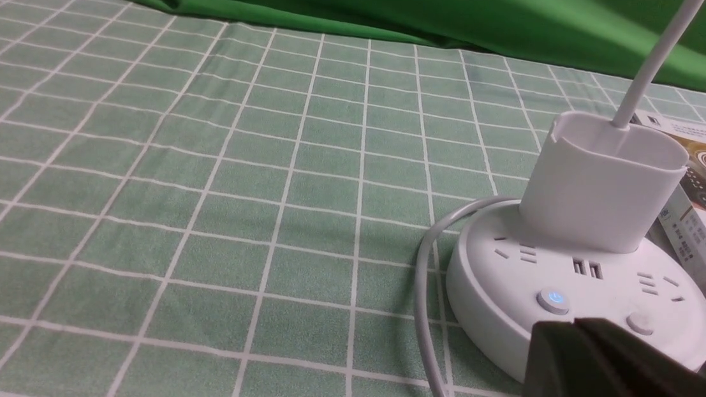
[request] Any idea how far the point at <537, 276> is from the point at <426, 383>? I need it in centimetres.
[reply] 8.0cm
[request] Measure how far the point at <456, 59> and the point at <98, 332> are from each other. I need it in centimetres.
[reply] 45.6cm
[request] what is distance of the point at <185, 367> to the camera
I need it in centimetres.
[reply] 25.7cm
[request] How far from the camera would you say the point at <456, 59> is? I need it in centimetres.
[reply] 60.4cm
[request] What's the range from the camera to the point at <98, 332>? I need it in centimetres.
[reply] 26.6cm
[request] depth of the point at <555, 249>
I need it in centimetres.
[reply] 31.4cm
